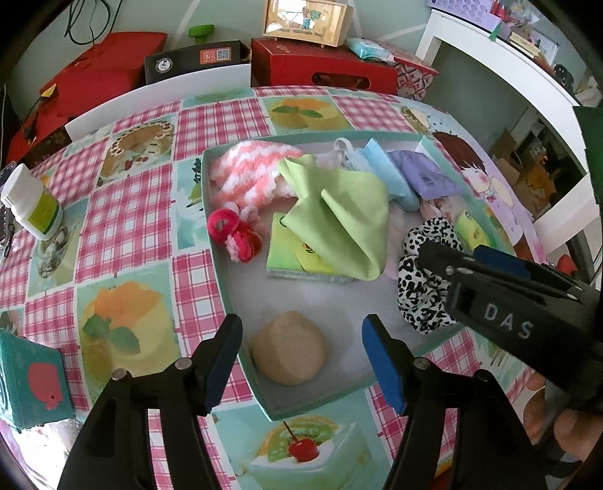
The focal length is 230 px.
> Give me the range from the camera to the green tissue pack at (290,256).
6.1 inches
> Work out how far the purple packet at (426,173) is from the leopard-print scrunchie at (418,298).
4.8 inches
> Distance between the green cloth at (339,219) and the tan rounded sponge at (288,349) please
3.4 inches
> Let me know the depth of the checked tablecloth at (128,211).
7.2 inches
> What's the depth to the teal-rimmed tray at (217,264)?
5.7 inches
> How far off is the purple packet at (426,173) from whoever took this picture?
7.5 inches
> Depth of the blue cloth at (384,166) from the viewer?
7.8 inches
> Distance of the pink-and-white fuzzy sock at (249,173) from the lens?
6.8 inches
